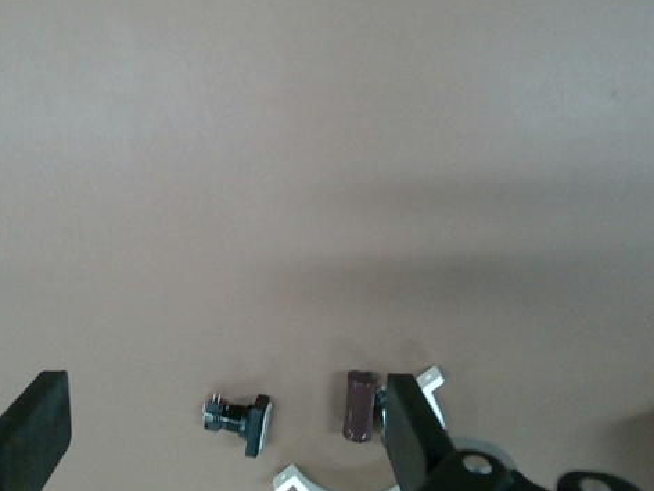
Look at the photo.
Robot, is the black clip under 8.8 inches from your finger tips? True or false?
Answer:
false
